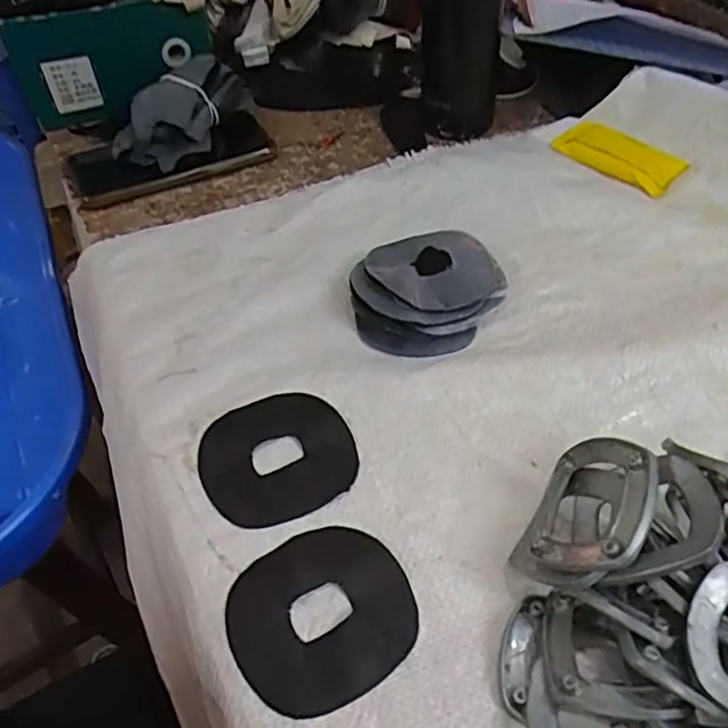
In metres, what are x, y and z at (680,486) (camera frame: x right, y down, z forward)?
(0.134, 0.052, 0.276)

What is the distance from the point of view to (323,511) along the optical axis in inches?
12.98

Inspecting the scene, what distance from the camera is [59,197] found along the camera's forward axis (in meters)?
1.207

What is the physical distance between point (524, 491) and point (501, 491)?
12mm

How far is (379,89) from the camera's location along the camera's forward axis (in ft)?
2.139

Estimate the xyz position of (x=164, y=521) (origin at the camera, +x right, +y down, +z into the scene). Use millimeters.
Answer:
(-103, 81, 338)

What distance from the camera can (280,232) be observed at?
0.490 m

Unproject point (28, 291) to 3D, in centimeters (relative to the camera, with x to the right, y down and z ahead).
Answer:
(-41.8, -9.0, 81.6)

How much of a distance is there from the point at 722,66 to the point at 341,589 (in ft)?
1.940

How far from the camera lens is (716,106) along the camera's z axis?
510 mm

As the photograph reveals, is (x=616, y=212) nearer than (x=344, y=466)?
No

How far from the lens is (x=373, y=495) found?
1.107 ft

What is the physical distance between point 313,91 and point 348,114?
0.056 metres

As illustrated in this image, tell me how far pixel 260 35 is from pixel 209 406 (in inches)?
17.96

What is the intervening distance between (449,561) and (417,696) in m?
0.063

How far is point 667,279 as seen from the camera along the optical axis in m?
0.449

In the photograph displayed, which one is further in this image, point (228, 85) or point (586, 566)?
point (228, 85)

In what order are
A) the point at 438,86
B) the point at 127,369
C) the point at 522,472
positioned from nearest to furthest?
1. the point at 522,472
2. the point at 127,369
3. the point at 438,86

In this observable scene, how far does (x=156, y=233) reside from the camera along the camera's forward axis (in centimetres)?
48.7

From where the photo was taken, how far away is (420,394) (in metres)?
0.379

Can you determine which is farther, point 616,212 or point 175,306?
point 616,212

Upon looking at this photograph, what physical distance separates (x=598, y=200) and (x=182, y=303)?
31.7cm

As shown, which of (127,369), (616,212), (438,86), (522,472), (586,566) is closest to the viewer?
(586,566)
